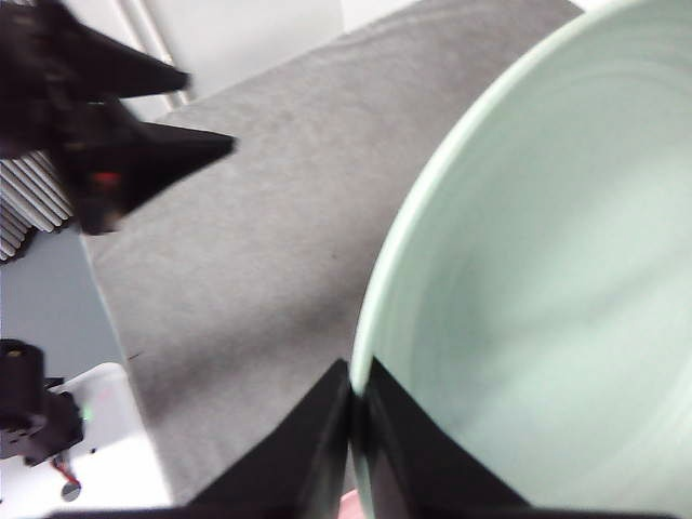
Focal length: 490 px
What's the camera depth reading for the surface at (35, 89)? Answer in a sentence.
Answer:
That's 0.236 m.
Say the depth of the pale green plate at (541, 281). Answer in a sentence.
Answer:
The pale green plate at (541, 281) sits about 0.162 m away.
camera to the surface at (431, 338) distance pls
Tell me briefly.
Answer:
Maybe 0.145 m.
